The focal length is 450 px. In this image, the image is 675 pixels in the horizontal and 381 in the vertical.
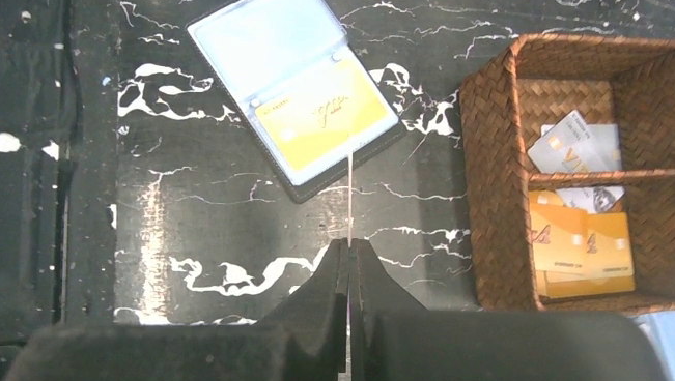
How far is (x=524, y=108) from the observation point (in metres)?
0.372

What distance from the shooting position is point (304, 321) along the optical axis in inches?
3.12

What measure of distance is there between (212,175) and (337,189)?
91 millimetres

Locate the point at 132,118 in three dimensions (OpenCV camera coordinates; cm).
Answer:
(-14.4, -5.0, 32.0)

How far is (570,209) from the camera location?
0.365 m

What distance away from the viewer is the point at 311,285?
3.94 inches

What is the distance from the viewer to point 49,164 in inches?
12.26

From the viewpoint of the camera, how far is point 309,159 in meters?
0.327

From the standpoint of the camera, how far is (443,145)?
1.176ft

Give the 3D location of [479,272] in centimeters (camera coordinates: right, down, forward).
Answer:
(10.8, 6.3, 33.7)

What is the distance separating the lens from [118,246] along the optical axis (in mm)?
310

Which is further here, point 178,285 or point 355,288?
point 178,285

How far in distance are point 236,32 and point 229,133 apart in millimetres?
74

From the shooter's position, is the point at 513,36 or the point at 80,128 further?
the point at 513,36

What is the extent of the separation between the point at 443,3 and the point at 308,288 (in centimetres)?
34.1

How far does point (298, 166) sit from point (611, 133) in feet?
0.908

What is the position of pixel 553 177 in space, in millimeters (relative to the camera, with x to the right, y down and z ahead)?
(138, -8, 282)

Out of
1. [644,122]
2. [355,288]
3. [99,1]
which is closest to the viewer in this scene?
[355,288]

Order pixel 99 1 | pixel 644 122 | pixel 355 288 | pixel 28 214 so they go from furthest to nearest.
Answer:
pixel 644 122, pixel 99 1, pixel 28 214, pixel 355 288

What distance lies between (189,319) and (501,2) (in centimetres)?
35.8

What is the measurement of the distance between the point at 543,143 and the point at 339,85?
7.02 inches

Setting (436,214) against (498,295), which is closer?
(498,295)

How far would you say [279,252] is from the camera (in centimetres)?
32.7
